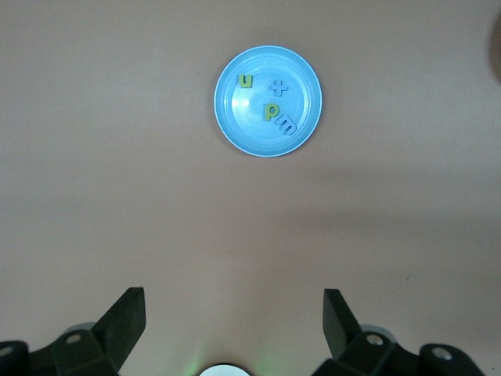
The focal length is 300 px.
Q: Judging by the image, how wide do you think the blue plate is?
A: The blue plate: about 0.201 m.
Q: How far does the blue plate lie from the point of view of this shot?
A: 0.588 m from the camera.
